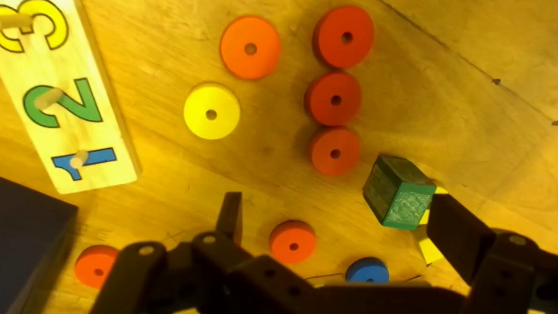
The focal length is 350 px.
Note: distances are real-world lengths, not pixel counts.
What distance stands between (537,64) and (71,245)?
0.367m

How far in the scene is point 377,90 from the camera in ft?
0.800

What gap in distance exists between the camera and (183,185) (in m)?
0.256

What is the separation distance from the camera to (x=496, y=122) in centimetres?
26.7

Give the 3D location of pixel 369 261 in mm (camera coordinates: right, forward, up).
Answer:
(78, 306, -91)

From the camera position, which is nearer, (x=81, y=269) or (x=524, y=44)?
(x=524, y=44)

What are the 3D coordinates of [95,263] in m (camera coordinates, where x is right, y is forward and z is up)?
(-0.142, 0.270, -0.083)

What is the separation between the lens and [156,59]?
0.708 ft

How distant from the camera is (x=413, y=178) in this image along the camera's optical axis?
237 mm

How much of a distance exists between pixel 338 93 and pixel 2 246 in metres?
0.219

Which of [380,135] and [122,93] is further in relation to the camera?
[380,135]

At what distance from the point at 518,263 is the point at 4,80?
25.7 cm

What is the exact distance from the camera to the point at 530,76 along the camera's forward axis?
0.835 ft

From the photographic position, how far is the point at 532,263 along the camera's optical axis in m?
0.102

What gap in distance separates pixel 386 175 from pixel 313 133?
60 millimetres

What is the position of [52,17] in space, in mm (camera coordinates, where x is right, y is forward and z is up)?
(-123, 189, 76)

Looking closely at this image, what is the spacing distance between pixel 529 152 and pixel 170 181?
0.918 ft

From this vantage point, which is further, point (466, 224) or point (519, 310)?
point (466, 224)

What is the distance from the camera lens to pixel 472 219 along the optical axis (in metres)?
0.133

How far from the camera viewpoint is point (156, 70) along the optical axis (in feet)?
0.718

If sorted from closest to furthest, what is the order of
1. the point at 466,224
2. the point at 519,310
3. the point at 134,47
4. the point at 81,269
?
the point at 519,310
the point at 466,224
the point at 134,47
the point at 81,269

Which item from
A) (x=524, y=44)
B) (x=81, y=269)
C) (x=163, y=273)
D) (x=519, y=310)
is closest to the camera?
(x=519, y=310)

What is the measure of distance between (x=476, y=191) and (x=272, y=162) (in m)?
0.173
